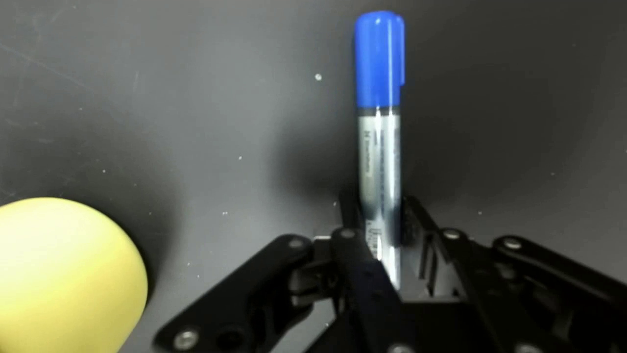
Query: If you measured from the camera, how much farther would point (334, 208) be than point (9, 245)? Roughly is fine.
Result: 5 cm
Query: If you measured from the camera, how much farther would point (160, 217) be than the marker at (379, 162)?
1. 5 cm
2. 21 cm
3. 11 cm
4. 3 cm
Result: 4. 3 cm
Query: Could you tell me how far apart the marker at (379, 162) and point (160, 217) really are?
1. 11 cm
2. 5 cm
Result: 1. 11 cm
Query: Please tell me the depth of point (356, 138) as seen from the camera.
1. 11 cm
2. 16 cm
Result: 2. 16 cm
